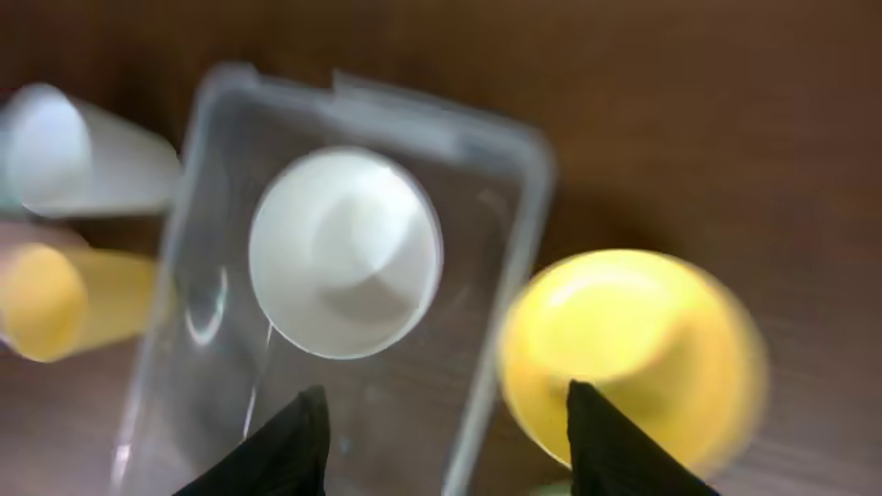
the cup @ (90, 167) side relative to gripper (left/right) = Left
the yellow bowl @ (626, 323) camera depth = 10.4 inches
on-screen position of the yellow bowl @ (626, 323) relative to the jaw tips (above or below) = Above
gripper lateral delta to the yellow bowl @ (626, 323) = Right 4.4 inches
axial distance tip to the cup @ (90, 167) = 8.2 inches
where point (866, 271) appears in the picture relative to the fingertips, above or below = Above
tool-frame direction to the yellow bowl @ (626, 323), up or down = Down
